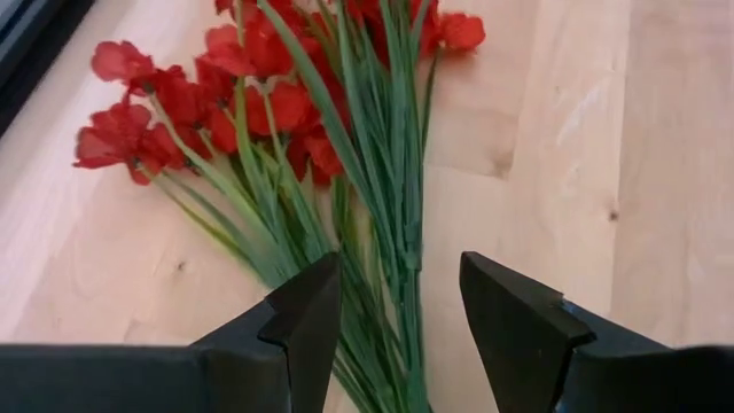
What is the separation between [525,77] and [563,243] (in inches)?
3.41

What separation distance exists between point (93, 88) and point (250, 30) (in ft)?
0.37

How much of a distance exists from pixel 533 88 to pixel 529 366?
15.4cm

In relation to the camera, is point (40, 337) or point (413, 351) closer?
point (413, 351)

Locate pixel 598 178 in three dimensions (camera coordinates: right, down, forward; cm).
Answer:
(10.2, -1.4, 16.5)

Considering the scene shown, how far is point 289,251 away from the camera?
5.79 inches

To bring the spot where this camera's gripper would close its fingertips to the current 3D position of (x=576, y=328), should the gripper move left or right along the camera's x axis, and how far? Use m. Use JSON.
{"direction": "right", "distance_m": 0.025}

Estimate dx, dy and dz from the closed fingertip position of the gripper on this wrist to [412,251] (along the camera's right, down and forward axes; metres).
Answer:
(0.005, -0.004, 0.027)

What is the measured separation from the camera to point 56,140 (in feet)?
0.62

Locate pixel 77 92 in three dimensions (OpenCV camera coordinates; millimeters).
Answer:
(-159, -64, 199)

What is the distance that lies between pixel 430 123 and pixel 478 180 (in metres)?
0.04

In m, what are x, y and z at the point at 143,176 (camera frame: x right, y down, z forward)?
(-0.100, -0.015, 0.163)

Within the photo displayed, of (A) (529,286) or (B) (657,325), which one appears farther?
(B) (657,325)

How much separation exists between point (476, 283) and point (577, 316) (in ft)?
0.09

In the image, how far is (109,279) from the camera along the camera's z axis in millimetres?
162

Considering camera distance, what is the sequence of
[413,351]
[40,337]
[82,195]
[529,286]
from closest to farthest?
[529,286], [413,351], [40,337], [82,195]

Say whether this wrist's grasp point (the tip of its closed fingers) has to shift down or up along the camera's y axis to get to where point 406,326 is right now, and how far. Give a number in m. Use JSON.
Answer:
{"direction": "down", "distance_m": 0.023}

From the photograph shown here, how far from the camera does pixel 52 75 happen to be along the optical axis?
0.20 m

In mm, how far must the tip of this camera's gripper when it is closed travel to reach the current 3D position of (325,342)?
36

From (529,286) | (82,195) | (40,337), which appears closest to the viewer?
(529,286)

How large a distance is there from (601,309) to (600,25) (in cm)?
14.8

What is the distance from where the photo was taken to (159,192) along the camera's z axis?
0.17m

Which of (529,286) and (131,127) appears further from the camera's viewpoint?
(131,127)

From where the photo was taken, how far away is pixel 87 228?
171mm

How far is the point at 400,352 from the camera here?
0.443ft

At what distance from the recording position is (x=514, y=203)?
0.16m

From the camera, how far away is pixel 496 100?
7.18 inches
